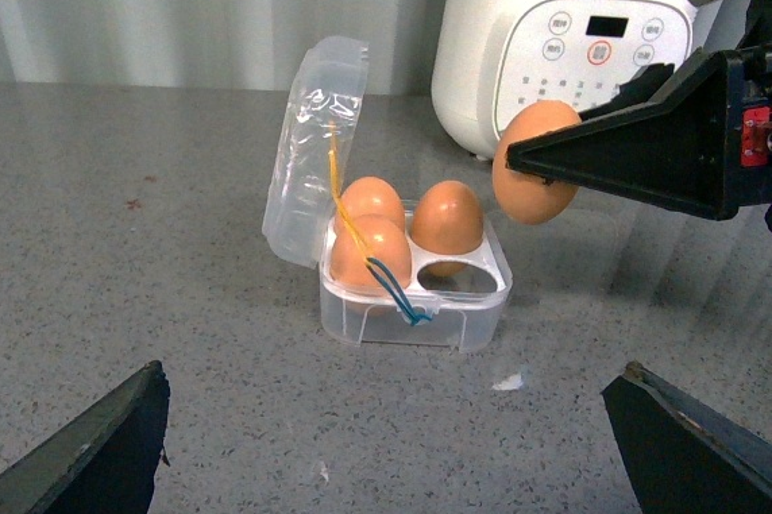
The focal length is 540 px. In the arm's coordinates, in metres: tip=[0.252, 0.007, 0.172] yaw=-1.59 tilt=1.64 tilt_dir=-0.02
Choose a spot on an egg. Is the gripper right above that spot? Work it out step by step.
Egg: at (450, 216)
Where the gripper would land: below the picture
Error right in the picture ~ 0.052 m
Error up in the picture ~ 0.194 m
Picture right, in the arm's axes = (cos(yaw), sin(yaw)) = (cos(-1.59), sin(-1.59)) = (-0.019, -1.000)
Picture up, in the arm's axes = (-sin(yaw), cos(yaw)) = (1.000, -0.019)
Move = error right * picture right + error up * picture up = 0.052 * (-0.019, -1.000) + 0.194 * (1.000, -0.019) = (0.193, -0.056) m
New position = tip + move = (0.252, 0.007) + (0.193, -0.056) = (0.445, -0.049) m
Distance to move = sqrt(0.193**2 + (-0.056)**2) = 0.201 m
Lined up (within 0.02 m)? 0.201 >= 0.02, so no
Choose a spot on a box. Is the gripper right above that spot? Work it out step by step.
Box: at (464, 304)
Where the gripper would land: below the picture
Error right in the picture ~ 0.053 m
Error up in the picture ~ 0.143 m
Picture right, in the arm's axes = (cos(yaw), sin(yaw)) = (cos(-1.59), sin(-1.59)) = (-0.019, -1.000)
Picture up, in the arm's axes = (-sin(yaw), cos(yaw)) = (1.000, -0.019)
Move = error right * picture right + error up * picture up = 0.053 * (-0.019, -1.000) + 0.143 * (1.000, -0.019) = (0.142, -0.056) m
New position = tip + move = (0.252, 0.007) + (0.142, -0.056) = (0.394, -0.049) m
Distance to move = sqrt(0.142**2 + (-0.056)**2) = 0.153 m
Lined up (within 0.02 m)? 0.153 >= 0.02, so no
